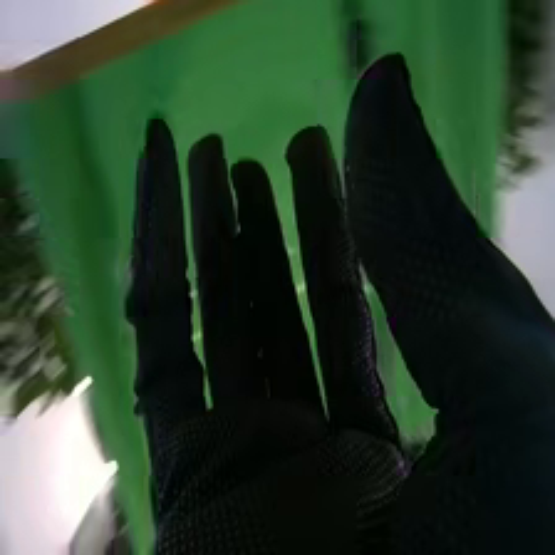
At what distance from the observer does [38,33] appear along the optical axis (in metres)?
0.226

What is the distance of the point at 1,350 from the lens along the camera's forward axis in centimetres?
206.7
